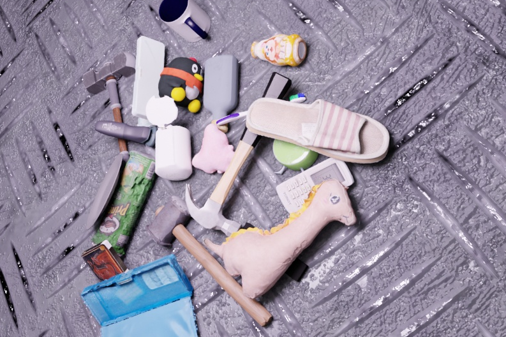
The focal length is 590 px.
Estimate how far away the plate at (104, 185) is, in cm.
127.1
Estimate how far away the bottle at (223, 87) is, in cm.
123.1
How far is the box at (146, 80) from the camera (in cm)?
134.6
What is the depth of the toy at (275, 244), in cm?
104.5
